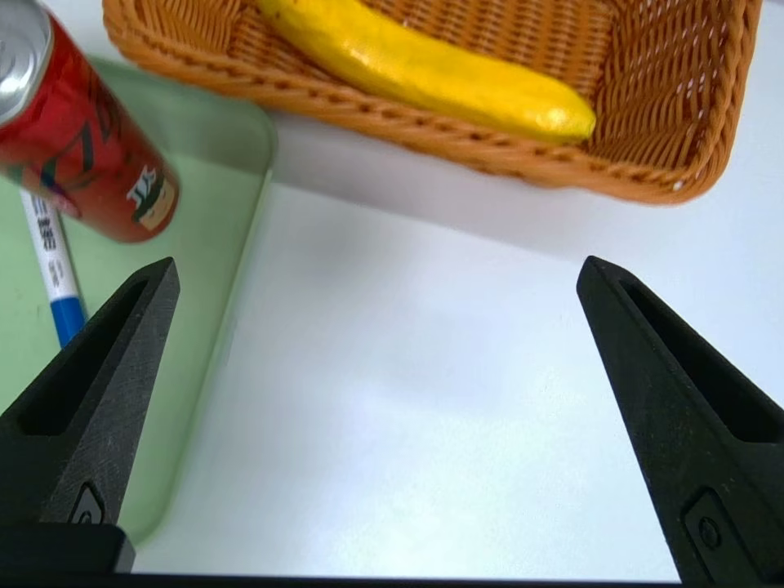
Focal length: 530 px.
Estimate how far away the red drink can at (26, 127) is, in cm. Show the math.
Actual span ≈ 5.3 cm
Edges: (0, 173), (76, 45)
Span in the image = √((76 - 0)² + (173 - 45)²) = 149 px
Depth = focal length × actual span / span in the image = 530 × 5.3 / 149 = 18.9 cm
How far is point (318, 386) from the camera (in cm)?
30.1
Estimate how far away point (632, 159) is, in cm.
27.1
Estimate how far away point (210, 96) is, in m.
0.319
